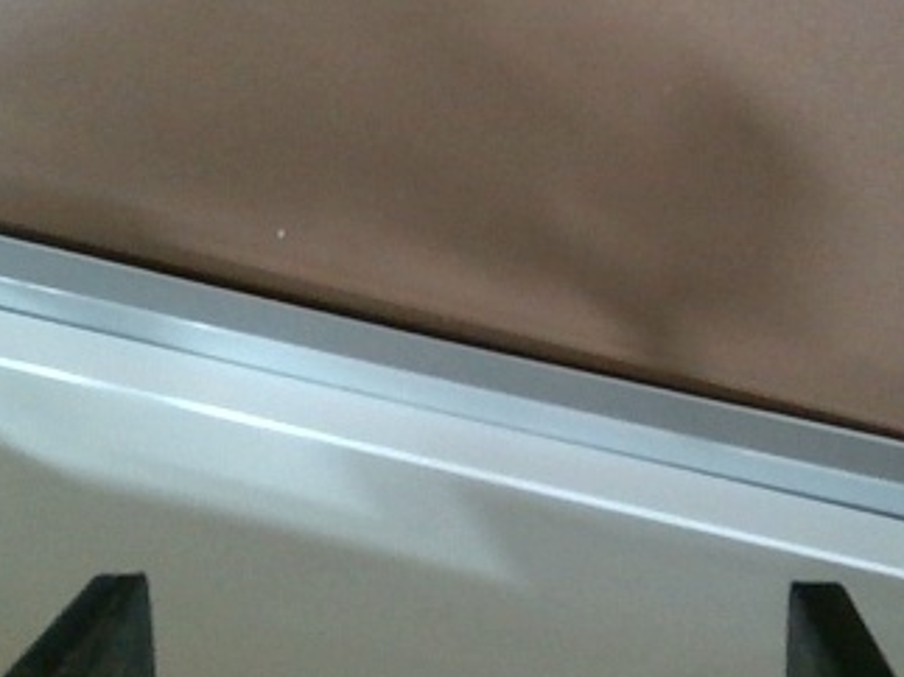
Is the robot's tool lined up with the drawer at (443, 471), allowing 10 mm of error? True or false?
False.

